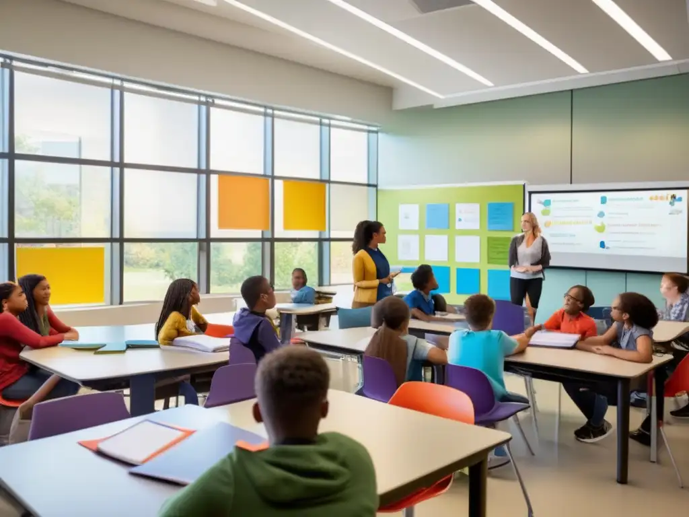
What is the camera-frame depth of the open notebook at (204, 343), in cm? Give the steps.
Edge pixels: (175, 338), (229, 346)
Real size across the view ≈ 33.9 cm
Size in pixels = √((229 - 175)² + (346 - 338)²) = 55 px
Focal length ≈ 620 px
Distance = focal length × real size / size in pixels = 620 × 33.9 / 55 = 382.1 cm
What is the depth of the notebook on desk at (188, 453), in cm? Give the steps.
Edge pixels: (129, 471), (264, 439)
Real size across the view ≈ 40.3 cm
Size in pixels = √((264 - 129)² + (471 - 439)²) = 139 px
Distance = focal length × real size / size in pixels = 620 × 40.3 / 139 = 179.8 cm
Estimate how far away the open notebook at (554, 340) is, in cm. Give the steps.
Edge pixels: (531, 336), (578, 340)
Real size across the view ≈ 30.7 cm
Size in pixels = √((578 - 531)² + (340 - 336)²) = 47 px
Distance = focal length × real size / size in pixels = 620 × 30.7 / 47 = 405.0 cm
